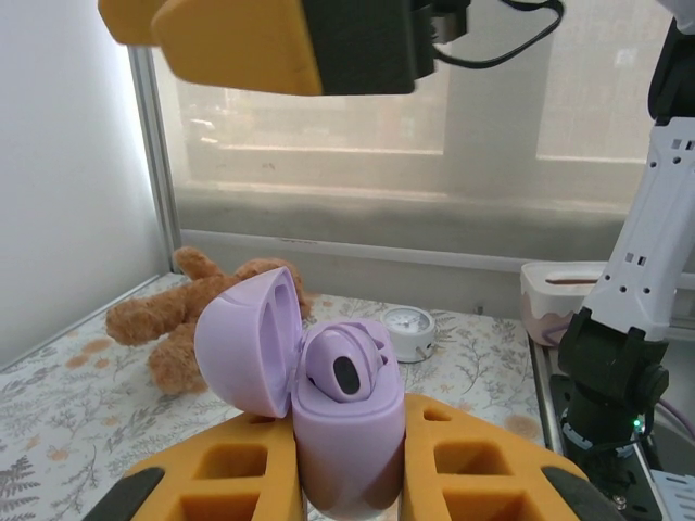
Prompt: Is the breadth of the earbud near column 343, row 360 smaller than 1 in? Write 1 for yes and 0 for no.
Response: 1

Prompt: Which of the two, the lilac charging case near column 250, row 339 or the brown teddy bear near column 138, row 320, is further from the camera?
Response: The brown teddy bear.

Prompt: The earbud near column 343, row 360 is how far from the camera?
Response: 2.8 in.

